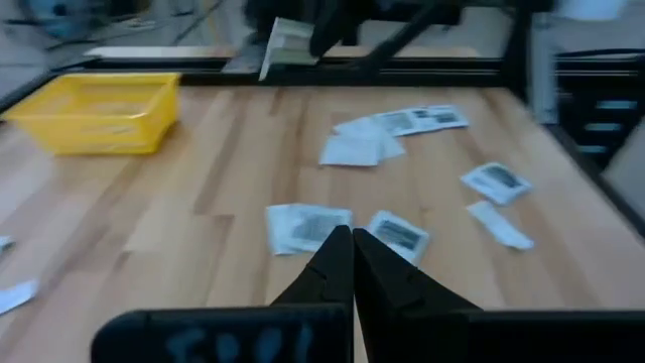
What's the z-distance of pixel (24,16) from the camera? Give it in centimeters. 292.9 cm.
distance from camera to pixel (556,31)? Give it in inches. 17.4 in.
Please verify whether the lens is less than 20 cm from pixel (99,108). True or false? False.
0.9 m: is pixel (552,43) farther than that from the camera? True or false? False.
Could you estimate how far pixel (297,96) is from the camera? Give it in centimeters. 49.0 cm.
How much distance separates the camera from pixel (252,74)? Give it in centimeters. 50.9 cm.
